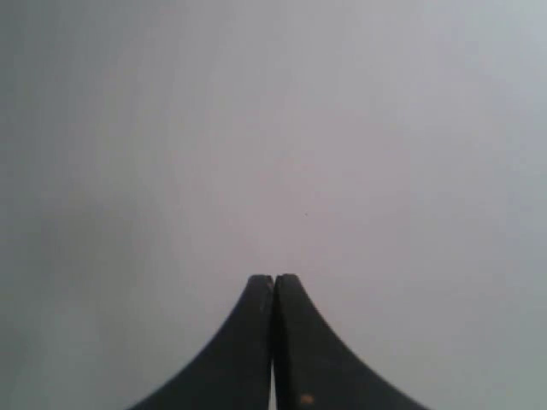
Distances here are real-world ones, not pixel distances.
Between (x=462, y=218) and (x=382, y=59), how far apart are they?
0.480 feet

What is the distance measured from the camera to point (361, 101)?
0.35 metres

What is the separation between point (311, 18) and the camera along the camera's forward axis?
362 mm

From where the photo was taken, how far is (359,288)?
1.137 ft

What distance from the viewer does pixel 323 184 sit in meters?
0.35

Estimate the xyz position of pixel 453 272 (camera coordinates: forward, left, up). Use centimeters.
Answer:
(34.1, -14.5, -6.7)

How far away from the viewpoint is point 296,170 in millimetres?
356

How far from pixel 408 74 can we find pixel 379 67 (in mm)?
24

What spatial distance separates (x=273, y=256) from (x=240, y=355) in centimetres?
28.0

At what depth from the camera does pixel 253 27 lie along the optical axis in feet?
1.20

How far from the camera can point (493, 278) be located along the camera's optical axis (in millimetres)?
338

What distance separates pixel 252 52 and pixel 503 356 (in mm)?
321

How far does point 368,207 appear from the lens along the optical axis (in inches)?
13.76

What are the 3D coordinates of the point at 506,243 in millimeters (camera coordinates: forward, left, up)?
(338, -186, -44)

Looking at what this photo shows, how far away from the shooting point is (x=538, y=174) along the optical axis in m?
0.34

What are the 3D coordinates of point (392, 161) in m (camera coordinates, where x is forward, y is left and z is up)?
(0.349, -0.100, 0.023)

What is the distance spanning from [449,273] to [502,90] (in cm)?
15.4

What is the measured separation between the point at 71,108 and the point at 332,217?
249 millimetres
